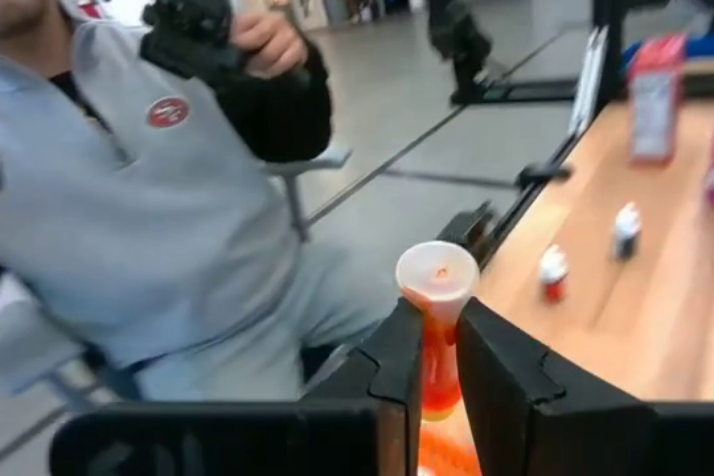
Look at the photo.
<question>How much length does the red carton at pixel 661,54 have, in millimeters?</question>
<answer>132 mm</answer>
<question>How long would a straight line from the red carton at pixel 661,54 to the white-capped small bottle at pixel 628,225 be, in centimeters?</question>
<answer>20.1 cm</answer>
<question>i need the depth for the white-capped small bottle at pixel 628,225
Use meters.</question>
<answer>0.360 m</answer>
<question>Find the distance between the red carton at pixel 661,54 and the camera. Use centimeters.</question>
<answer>42.8 cm</answer>
